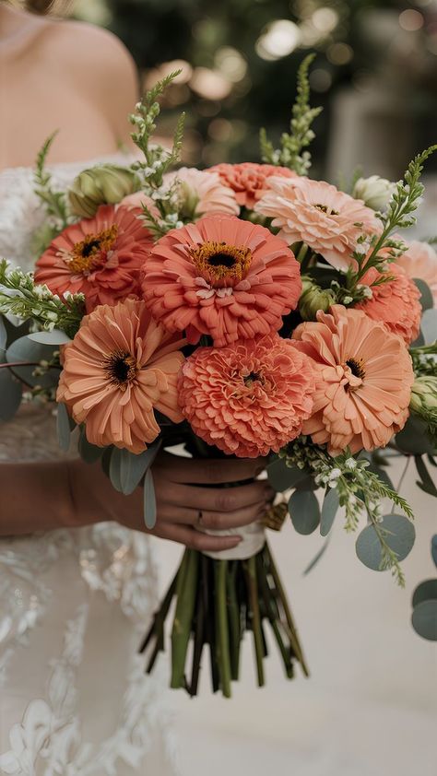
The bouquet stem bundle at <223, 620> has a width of 16.8 cm.
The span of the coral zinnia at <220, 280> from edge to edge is 13.5 cm.
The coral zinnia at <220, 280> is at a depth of 97.1 cm.
